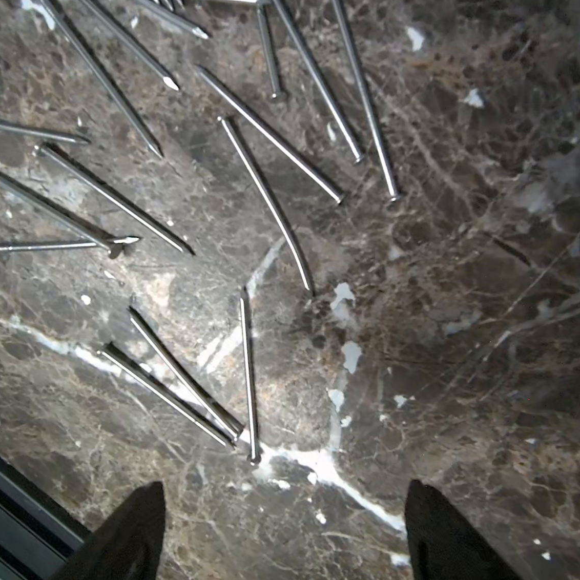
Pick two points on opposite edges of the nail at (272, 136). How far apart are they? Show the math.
Actual size: about 7.2 cm
Edge pixels: (196, 66), (342, 200)
Size in the image = sqrt((342 - 196)^2 + (200 - 66)^2) = 198 px
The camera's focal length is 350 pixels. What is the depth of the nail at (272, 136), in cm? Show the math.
Depth = focal length * actual size / size in the image = 350 * 7.2 / 198 = 12.7 cm
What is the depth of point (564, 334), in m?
0.135
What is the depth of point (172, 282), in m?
0.150
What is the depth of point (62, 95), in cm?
14.0
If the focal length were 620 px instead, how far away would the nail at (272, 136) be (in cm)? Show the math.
Depth = focal length * actual size / size in the image = 620 * 7.2 / 198 = 22.5 cm
